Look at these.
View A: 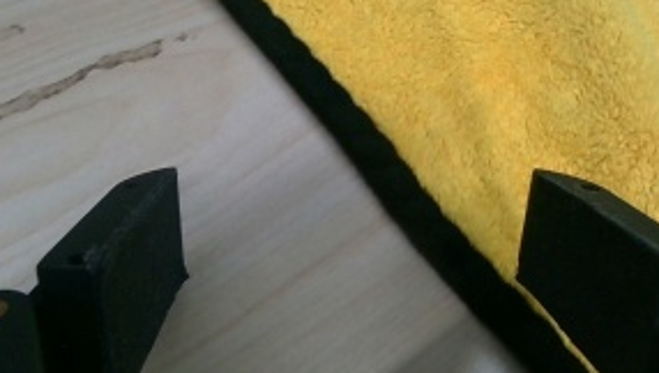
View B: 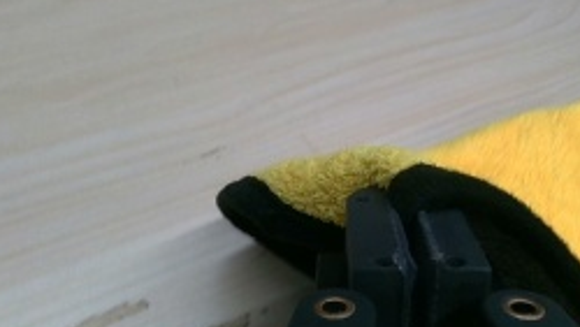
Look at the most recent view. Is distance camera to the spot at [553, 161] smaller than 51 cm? Yes
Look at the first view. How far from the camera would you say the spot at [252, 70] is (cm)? I'd estimate 13.4 cm.
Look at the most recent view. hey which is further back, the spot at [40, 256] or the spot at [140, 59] The spot at [140, 59] sits farther back.
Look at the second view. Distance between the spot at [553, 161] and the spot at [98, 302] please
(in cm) ~19.0 cm
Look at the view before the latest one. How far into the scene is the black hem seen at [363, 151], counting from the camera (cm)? It's 12.8 cm away.
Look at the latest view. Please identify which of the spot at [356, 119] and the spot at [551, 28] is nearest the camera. The spot at [356, 119] is closer to the camera.
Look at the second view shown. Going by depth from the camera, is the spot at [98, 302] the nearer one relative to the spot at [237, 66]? Yes
